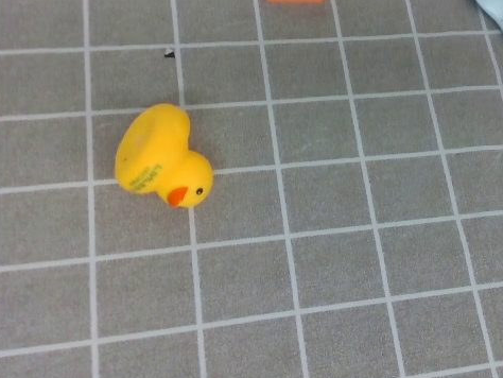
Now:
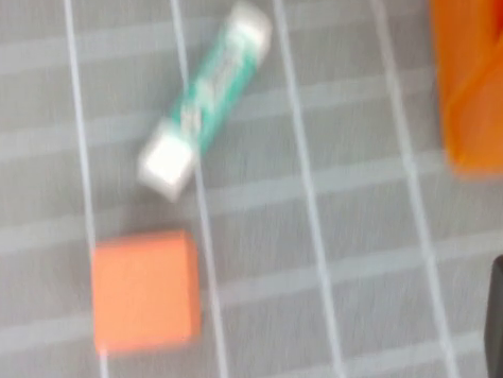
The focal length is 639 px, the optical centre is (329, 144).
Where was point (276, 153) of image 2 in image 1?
out of view
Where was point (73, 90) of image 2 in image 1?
out of view
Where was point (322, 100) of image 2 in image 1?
out of view
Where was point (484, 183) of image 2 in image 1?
out of view
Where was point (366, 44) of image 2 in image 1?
out of view
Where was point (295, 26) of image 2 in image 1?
out of view
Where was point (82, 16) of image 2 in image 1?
out of view
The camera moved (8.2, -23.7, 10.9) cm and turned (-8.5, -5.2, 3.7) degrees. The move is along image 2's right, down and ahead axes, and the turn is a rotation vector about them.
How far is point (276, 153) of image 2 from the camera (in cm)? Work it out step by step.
Match in image 1: out of view, so can't triangulate
Depth by eye ≈ 31.1 cm
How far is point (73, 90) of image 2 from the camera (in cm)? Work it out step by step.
Match in image 1: out of view, so can't triangulate
Depth by eye ≈ 31.1 cm
